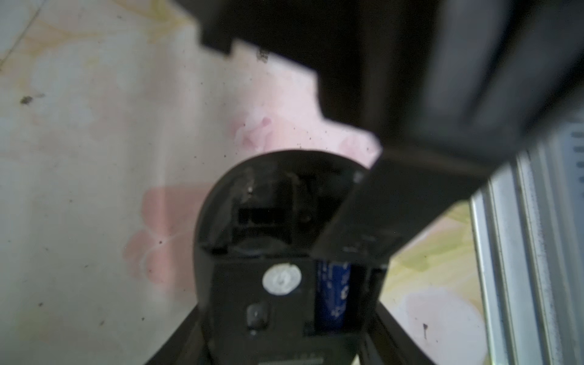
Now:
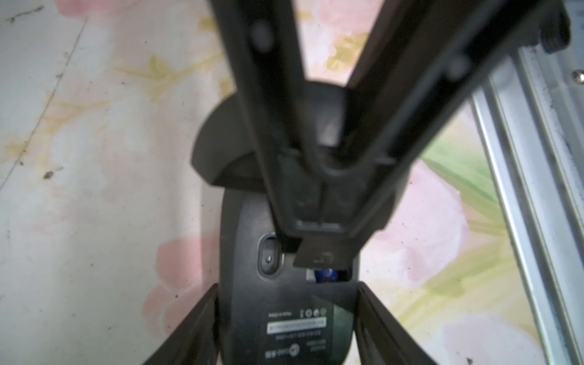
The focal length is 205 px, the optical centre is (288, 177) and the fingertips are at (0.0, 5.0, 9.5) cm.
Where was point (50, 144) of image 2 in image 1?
[31, 67]
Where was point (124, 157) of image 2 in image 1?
[114, 94]
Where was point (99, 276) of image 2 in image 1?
[77, 214]
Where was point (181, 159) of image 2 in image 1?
[176, 106]
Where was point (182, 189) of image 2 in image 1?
[176, 138]
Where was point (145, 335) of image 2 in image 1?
[125, 277]
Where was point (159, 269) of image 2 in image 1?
[144, 214]
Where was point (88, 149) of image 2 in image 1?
[73, 80]
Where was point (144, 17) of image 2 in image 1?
out of view
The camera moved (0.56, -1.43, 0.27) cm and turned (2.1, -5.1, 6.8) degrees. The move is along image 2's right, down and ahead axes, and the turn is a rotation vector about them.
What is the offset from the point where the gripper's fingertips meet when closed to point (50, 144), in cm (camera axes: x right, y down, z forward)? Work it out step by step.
Same point in image 1: (31, 67)
Lens distortion: small, but non-square pixels can throw off triangulation
Depth by eye ≈ 10.4 cm
Right of the camera = (x − centre x) × depth / focal length = (50 − 288) × 10.4 / 205 = -12.1 cm
Down from the camera = (y − centre y) × depth / focal length = (144 − 177) × 10.4 / 205 = -1.7 cm
From the fingertips = (right, down, depth) − fingertips = (-12.1, -1.7, 10.4) − (0.0, 5.0, 9.5) = (-12.1, -6.7, 0.9) cm
Between the fingers? no
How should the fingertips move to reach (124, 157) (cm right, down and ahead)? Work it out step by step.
Same point in image 1: (114, 94)
Lens distortion: small, but non-square pixels can throw off triangulation
Depth by eye ≈ 10.6 cm
Right of the camera = (x − centre x) × depth / focal length = (124 − 288) × 10.6 / 205 = -8.5 cm
Down from the camera = (y − centre y) × depth / focal length = (157 − 177) × 10.6 / 205 = -1.0 cm
From the fingertips = (right, down, depth) − fingertips = (-8.5, -1.0, 10.6) − (0.0, 5.0, 9.5) = (-8.5, -6.0, 1.1) cm
Between the fingers? no
